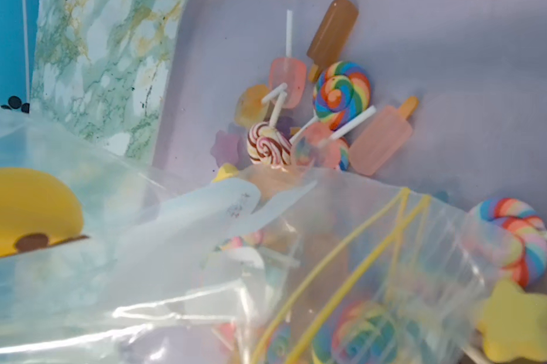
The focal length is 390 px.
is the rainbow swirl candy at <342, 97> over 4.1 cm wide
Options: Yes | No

No

